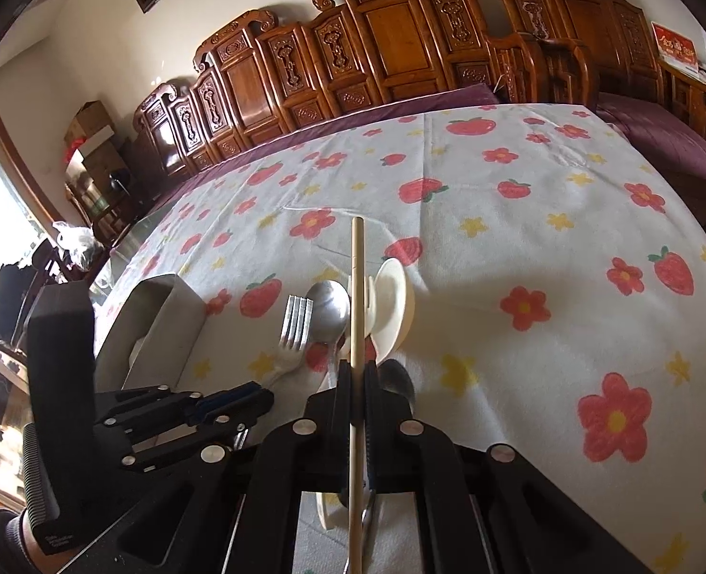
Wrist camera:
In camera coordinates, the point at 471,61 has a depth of 30.5 in.
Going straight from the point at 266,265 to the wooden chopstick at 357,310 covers 8.2 in.
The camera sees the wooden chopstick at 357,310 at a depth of 5.0 in.
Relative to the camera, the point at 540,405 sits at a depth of 5.1 in.
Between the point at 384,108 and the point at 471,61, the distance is 15.6 in.
